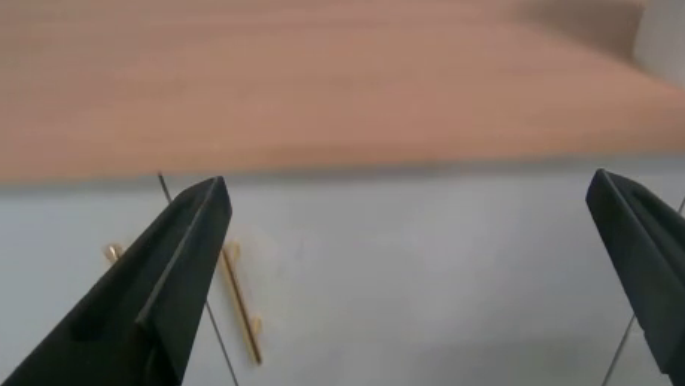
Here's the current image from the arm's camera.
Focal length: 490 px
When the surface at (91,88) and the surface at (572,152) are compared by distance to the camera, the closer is the surface at (572,152).
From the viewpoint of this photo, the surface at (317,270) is 407mm away.
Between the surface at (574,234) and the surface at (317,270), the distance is 216mm.
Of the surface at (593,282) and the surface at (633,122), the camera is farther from the surface at (593,282).
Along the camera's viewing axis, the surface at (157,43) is 520mm out.
